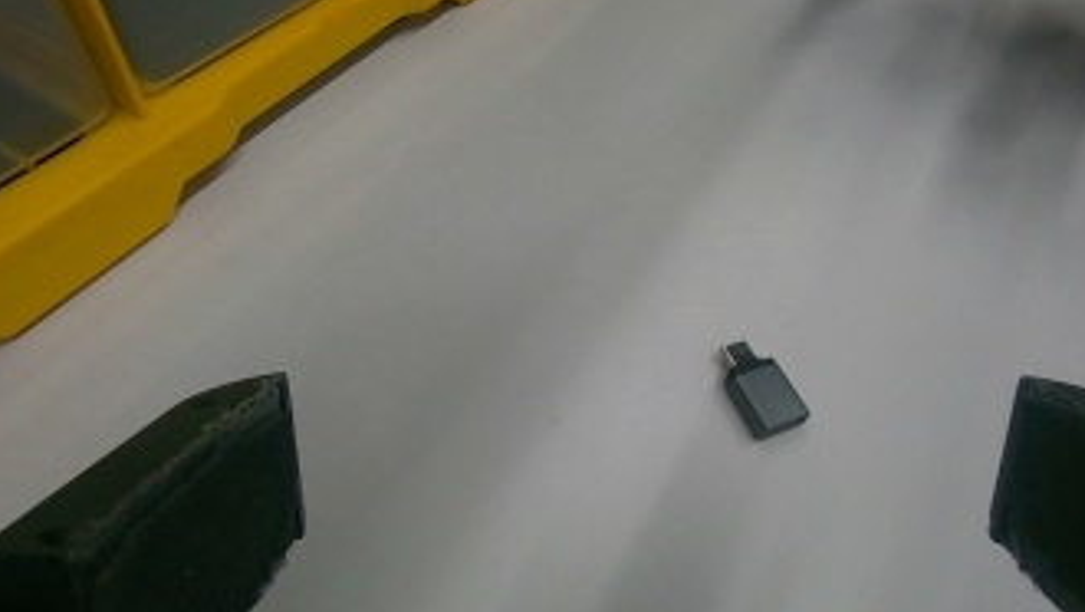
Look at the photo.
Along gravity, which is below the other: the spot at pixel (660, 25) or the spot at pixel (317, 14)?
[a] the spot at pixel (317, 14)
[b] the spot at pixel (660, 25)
b
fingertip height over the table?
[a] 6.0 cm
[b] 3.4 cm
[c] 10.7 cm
a
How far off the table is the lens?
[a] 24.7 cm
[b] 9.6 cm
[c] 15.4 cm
c
